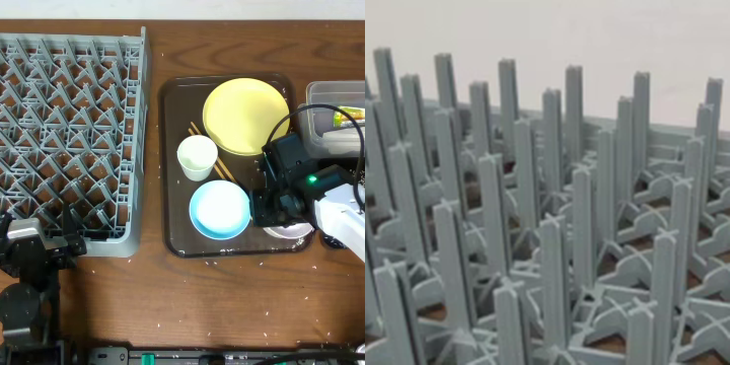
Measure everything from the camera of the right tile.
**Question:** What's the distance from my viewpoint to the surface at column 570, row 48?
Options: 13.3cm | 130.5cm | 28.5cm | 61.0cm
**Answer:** 61.0cm

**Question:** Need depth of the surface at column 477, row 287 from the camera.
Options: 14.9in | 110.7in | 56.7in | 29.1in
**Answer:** 14.9in

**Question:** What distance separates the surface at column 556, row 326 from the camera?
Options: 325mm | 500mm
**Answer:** 325mm

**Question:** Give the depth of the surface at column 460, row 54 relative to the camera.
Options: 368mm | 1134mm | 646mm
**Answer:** 646mm

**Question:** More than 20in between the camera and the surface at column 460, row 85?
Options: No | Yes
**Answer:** Yes

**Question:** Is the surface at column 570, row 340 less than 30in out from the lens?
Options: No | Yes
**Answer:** Yes

